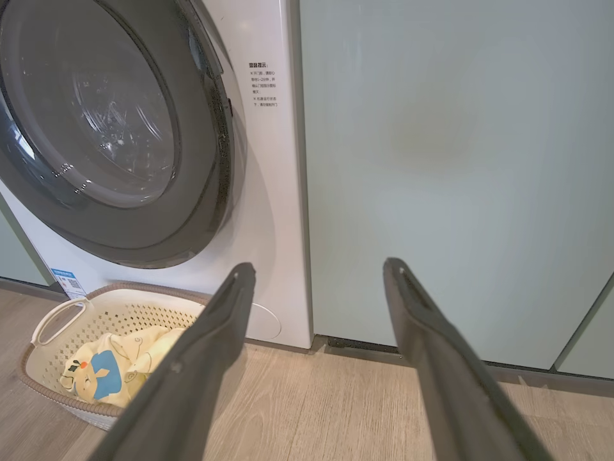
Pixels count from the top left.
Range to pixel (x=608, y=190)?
It's about 33.7 cm away.

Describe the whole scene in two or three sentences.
A white front-loading washing machine with a dark round door stands beside pale grey-green panels on a wood-look floor. A cream laundry basket holding light yellow fabric with a cartoon print sits in front of it. Two dark gripper fingers reach into the view from the bottom.

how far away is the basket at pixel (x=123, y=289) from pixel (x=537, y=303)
Roughly 73.3 cm in a straight line.

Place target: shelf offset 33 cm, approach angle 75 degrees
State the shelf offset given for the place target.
33 cm

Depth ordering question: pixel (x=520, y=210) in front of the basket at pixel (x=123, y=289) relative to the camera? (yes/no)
Yes.

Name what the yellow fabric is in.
The cream laundry basket

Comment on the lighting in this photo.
The scene is evenly and softly lit, with some reflections on the glass of the round door.

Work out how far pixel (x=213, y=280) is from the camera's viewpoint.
Estimated at 57.8 cm.

